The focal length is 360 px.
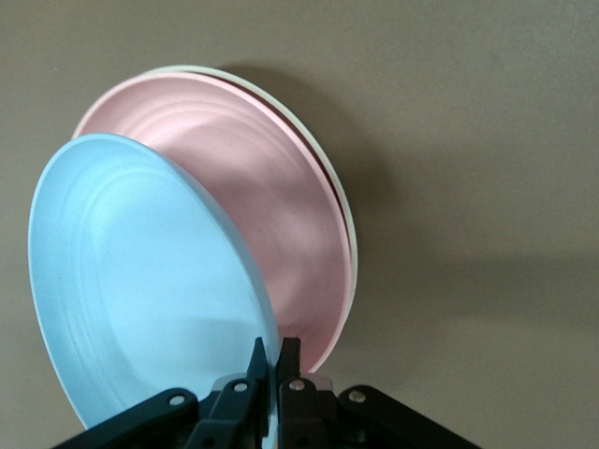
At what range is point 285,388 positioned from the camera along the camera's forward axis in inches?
4.54

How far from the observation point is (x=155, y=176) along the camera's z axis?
178mm

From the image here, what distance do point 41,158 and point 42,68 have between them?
0.070 meters

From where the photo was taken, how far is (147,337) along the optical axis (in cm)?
21.7

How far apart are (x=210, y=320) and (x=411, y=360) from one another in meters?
0.120

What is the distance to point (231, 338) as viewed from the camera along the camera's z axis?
187 millimetres

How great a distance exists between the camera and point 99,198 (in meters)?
0.196

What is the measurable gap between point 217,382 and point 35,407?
40.7cm

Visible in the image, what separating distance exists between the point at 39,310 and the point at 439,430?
237 mm

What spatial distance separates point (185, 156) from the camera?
0.212m

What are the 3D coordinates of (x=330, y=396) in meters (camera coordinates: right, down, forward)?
(0.009, 0.056, 0.118)

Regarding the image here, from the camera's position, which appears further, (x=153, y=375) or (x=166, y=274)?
(x=153, y=375)

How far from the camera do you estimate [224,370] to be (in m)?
0.192

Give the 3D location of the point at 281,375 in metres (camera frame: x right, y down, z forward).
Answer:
(-0.007, 0.053, 0.127)

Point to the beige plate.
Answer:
(323,158)

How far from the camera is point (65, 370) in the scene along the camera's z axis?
22.4 centimetres

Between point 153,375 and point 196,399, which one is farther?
point 153,375

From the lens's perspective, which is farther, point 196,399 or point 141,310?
point 141,310
